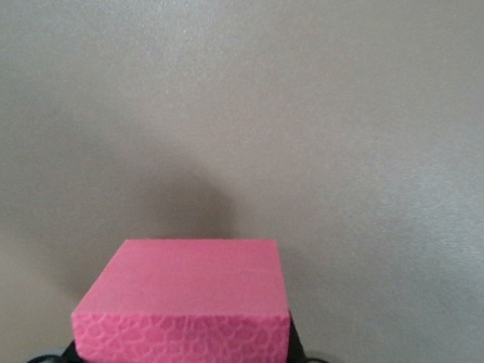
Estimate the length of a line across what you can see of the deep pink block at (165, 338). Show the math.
Real size ≈ 5.9 cm
Opposite edges: (75, 338), (287, 338)
Size in the image = 287 − 75 = 212 px
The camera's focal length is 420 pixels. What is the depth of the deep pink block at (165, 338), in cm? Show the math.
Distance from the camera = focal length × real size / size in the image = 420 × 5.9 / 212 = 11.7 cm
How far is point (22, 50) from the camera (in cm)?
18.7
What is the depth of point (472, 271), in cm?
19.7
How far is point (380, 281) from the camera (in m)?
0.20
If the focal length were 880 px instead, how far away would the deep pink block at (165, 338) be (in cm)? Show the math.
Distance from the camera = focal length × real size / size in the image = 880 × 5.9 / 212 = 24.5 cm
